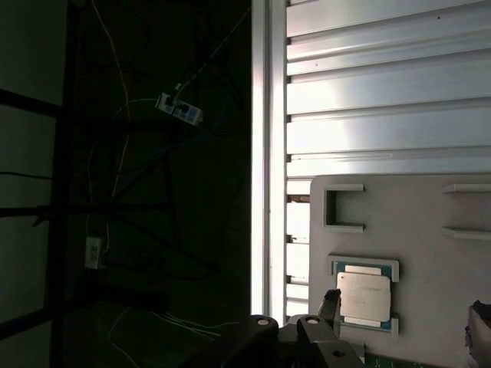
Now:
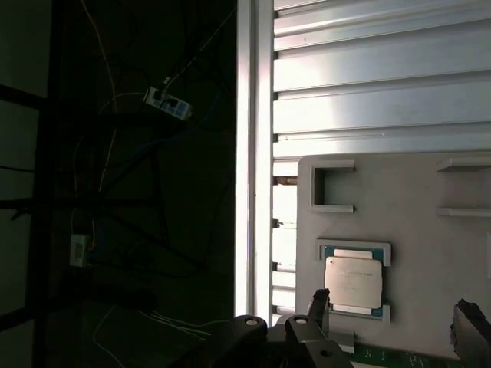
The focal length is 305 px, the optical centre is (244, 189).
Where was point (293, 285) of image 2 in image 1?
[306, 297]
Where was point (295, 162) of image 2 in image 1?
[308, 182]
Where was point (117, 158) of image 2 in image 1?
[130, 163]
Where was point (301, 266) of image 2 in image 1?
[314, 280]
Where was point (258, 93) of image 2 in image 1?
[272, 116]
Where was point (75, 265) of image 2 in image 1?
[90, 267]
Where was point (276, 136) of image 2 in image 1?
[289, 156]
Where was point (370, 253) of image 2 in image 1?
[379, 269]
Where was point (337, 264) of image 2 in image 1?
[348, 279]
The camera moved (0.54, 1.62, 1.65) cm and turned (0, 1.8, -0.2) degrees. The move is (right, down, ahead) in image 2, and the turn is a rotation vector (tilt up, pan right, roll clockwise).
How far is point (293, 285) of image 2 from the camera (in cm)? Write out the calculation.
Same point in image 1: (306, 297)
Lens distortion: small
Without the rotation = (306, 297) rotated by (0, -1.8, 0.2) degrees = (296, 297)
Disparity in y = 297 − 285 = 12 px
Pixels from centre = 297 − 189 = 108 px
Depth = (focal length × move down − pixels from centre × move ahead) / disparity = (305 × 1.62 − 108 × 1.65) / 12 = (494.1 − 178.2) / 12 = 315.9 / 12 = 26.3 cm
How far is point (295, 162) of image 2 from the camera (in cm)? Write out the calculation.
Same point in image 1: (308, 182)
Lens distortion: small
Without the rotation = (308, 182) rotated by (0, -1.8, 0.2) degrees = (298, 182)
Disparity in y = 182 − 162 = 20 px
Pixels from centre = 182 − 189 = -7 px
Depth = (focal length × move down − pixels from centre × move ahead) / disparity = (305 × 1.62 − (-7) × 1.65) / 20 = (494.1 − (-11.55)) / 20 = 505.65 / 20 = 25.3 cm
